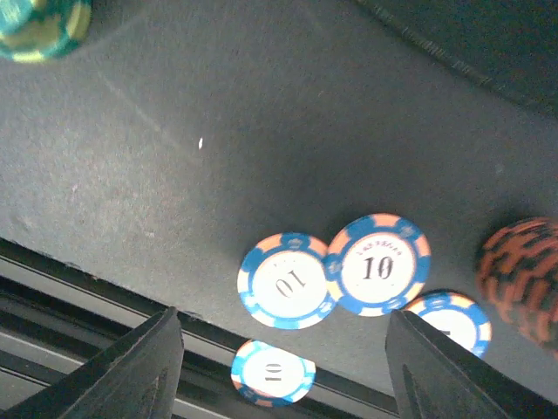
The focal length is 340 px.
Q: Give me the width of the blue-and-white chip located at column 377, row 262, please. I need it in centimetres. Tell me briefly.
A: Maybe 4.0 centimeters.
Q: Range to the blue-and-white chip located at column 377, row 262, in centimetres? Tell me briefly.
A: Its depth is about 12.7 centimeters.
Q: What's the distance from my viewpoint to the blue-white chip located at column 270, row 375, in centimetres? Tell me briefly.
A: Approximately 15.3 centimeters.
